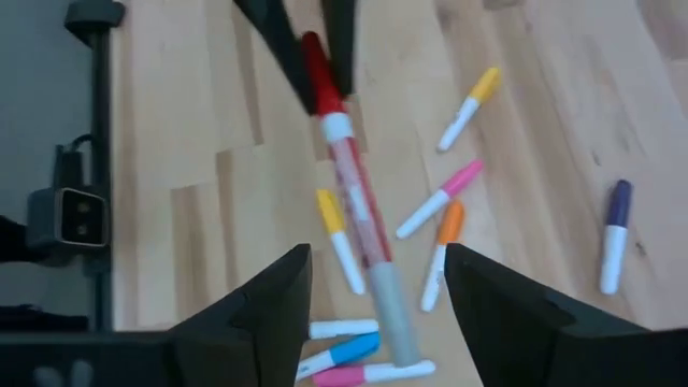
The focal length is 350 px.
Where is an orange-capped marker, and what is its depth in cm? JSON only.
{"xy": [453, 221], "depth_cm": 27.2}
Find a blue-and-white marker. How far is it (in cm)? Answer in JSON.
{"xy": [619, 202], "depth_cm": 26.6}
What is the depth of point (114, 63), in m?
0.343
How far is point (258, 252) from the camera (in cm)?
28.8
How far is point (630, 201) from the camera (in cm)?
26.7
